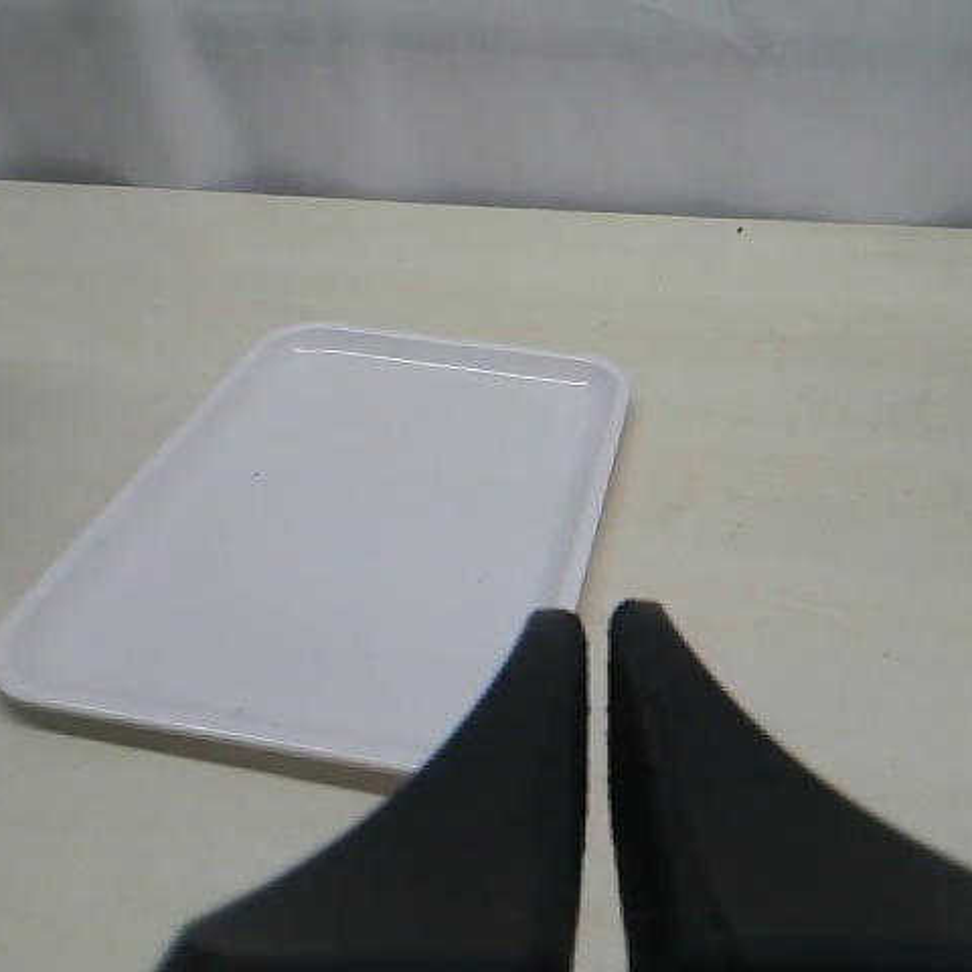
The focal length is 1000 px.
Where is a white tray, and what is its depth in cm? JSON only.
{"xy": [318, 576], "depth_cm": 39.3}
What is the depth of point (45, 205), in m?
0.679
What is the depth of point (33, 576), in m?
0.389
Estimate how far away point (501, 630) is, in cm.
37.2
